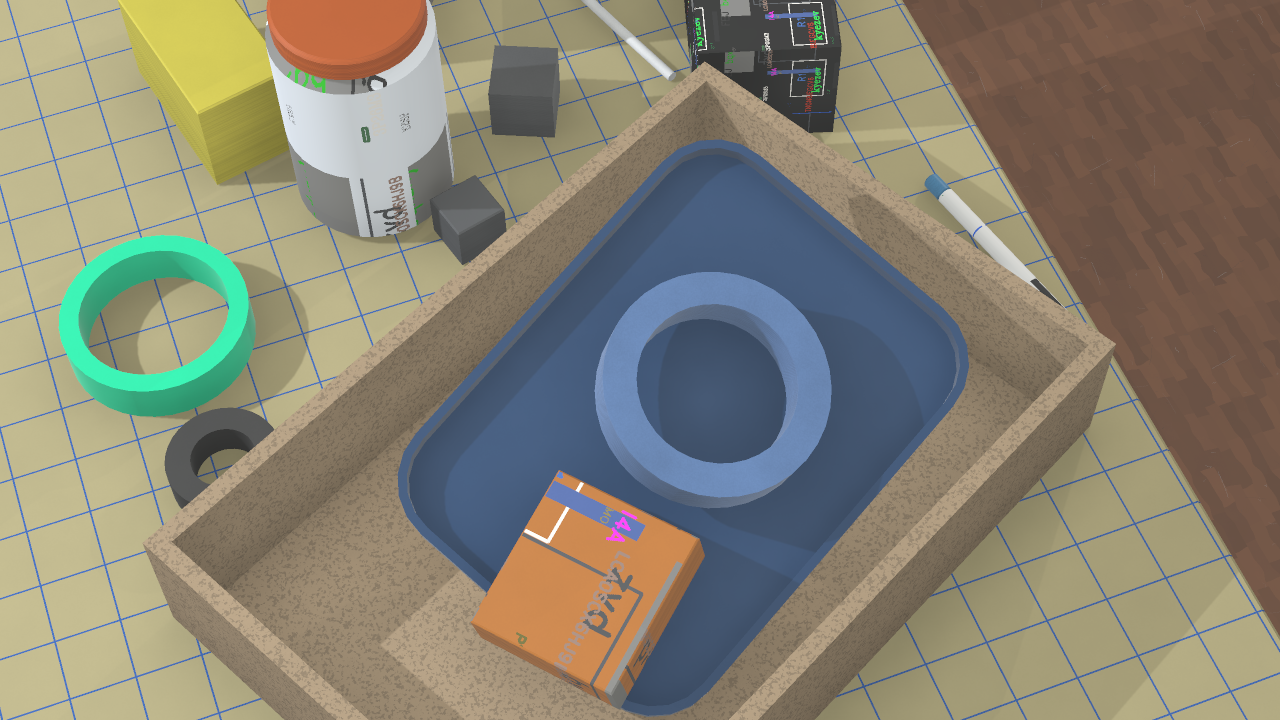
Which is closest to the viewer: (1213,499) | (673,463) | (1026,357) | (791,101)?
(673,463)

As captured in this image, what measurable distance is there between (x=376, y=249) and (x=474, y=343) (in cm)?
9.9

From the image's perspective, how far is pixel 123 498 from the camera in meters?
1.085

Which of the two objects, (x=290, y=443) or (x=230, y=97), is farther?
(x=230, y=97)

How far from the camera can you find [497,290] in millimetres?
1088

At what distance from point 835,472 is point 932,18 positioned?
110.6 cm

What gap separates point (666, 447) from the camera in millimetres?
999

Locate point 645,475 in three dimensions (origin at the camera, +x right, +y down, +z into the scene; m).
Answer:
(0.003, 0.053, 1.004)

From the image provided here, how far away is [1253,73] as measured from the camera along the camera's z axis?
6.638 ft

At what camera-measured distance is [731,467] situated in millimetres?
1002

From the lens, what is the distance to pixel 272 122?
1.177 meters

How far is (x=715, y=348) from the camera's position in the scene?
3.441ft

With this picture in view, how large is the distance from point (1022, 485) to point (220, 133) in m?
0.454

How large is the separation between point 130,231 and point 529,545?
0.322 meters

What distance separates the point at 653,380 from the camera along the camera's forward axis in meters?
1.045

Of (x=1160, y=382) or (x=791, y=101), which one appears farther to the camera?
(x=1160, y=382)

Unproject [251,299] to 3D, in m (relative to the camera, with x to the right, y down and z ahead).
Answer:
(-0.203, -0.032, 1.149)
